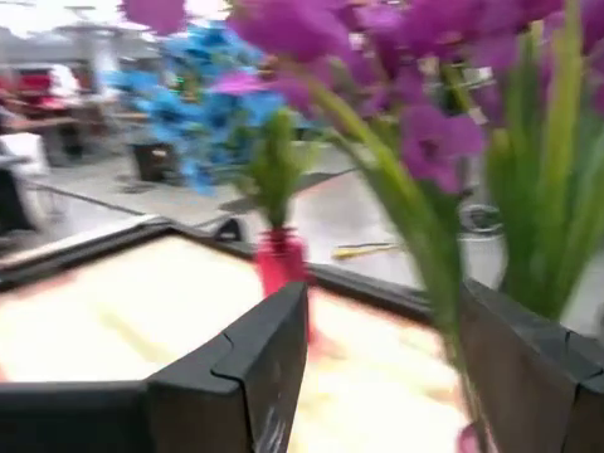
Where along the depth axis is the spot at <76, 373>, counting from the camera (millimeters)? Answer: Depth: 452 mm.
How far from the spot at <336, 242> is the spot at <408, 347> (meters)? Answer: The distance is about 2.587 m.
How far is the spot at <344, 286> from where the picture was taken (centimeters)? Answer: Around 54.4 cm.
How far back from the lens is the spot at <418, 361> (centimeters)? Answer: Estimated at 39.8 cm.
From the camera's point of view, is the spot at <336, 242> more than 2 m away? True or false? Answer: True
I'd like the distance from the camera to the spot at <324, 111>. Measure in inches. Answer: It's roughly 5.3 in from the lens.
